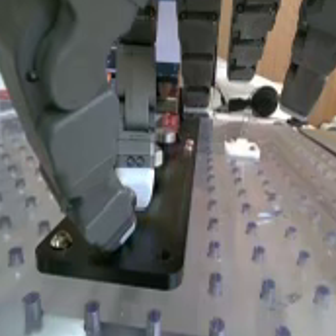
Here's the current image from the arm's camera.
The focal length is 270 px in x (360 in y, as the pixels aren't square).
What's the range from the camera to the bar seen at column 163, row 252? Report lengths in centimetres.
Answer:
About 12.9 centimetres
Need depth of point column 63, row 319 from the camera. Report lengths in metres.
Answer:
About 0.103 metres
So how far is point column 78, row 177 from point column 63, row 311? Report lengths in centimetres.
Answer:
About 5.2 centimetres
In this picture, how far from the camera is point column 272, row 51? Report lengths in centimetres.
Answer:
About 251.5 centimetres
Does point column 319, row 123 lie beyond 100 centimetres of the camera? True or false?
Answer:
True
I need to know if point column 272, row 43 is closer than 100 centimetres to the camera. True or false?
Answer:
False
